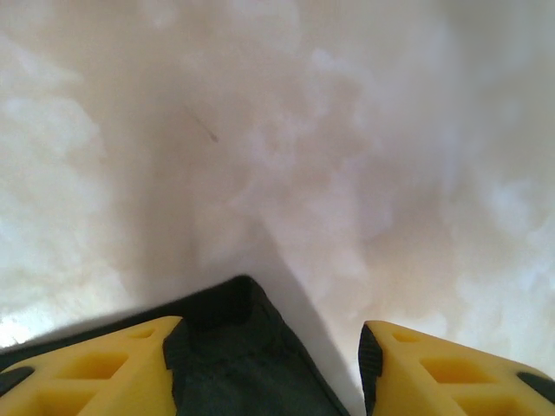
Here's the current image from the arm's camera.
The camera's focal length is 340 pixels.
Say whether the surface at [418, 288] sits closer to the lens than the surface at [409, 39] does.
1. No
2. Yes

1

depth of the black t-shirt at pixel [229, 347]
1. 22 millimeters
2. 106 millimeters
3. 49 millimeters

2

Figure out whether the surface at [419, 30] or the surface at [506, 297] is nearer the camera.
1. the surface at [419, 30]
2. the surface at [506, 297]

1

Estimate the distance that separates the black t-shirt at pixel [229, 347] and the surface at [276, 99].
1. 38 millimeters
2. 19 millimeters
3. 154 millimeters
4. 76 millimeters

4

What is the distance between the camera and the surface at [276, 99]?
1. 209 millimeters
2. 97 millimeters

2

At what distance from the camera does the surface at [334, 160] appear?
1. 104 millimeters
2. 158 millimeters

1

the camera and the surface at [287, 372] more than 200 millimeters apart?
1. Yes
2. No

2

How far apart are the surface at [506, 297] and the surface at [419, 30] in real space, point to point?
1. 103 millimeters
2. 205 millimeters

1

